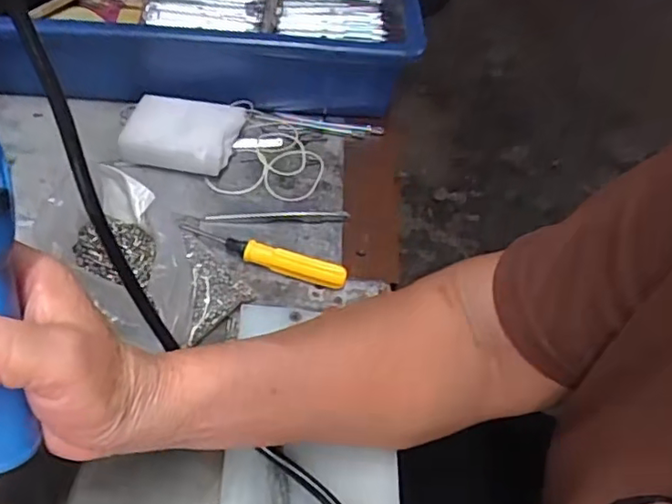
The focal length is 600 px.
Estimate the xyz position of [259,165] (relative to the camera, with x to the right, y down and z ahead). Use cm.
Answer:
(-5.9, -6.6, 45.6)

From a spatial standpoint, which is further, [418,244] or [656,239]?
[418,244]

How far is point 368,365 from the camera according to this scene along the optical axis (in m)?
0.293

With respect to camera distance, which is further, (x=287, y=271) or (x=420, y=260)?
(x=420, y=260)

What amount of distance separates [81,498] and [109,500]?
0.015 metres

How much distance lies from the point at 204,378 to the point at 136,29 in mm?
280

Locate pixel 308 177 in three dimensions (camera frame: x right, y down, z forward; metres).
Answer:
(-0.021, -0.057, 0.455)

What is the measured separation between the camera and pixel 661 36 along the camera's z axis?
1455 millimetres

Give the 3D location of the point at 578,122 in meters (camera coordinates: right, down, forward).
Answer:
(0.530, -0.286, 1.401)

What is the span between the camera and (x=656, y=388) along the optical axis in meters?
0.241

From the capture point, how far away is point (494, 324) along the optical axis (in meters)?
0.311

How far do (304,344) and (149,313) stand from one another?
7.8 centimetres

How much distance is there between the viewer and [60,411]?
0.679ft

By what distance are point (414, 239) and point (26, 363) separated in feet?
3.403

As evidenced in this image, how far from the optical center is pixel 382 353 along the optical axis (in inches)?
11.63

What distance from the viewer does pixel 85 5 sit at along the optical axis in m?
0.542

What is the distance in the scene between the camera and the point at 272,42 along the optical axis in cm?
42.5

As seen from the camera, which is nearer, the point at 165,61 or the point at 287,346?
the point at 287,346

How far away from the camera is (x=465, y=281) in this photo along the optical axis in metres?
0.321

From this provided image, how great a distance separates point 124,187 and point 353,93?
0.639 ft

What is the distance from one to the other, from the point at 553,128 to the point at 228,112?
3.600ft

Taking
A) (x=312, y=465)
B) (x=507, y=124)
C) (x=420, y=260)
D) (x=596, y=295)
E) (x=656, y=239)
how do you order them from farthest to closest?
(x=507, y=124), (x=420, y=260), (x=312, y=465), (x=596, y=295), (x=656, y=239)

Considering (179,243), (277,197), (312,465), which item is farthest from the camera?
(277,197)
